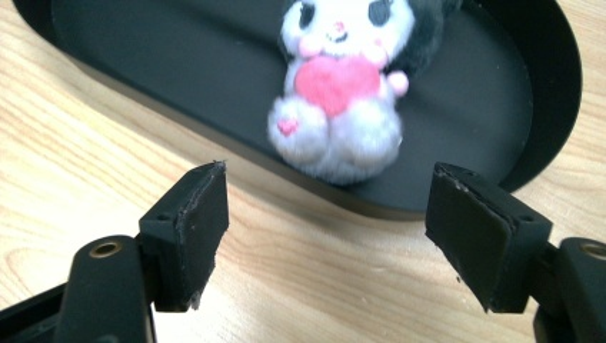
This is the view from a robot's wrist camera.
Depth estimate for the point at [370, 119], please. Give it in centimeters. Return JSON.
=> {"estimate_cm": 11.7}
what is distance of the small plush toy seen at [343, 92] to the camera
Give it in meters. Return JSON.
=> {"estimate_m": 0.121}
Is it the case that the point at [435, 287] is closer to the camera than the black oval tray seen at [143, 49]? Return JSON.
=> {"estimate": true}
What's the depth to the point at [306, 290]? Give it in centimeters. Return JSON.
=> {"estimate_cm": 14.2}
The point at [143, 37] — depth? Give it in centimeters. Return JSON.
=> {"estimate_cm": 18.1}
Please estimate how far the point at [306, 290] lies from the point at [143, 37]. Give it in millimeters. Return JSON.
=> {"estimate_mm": 168}
